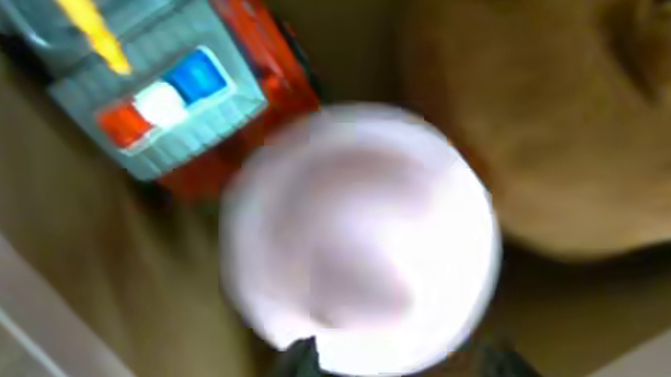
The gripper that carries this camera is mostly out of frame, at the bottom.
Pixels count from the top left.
finger-to-toy truck gap: 7.2cm
finger-to-brown plush animal gap: 8.1cm
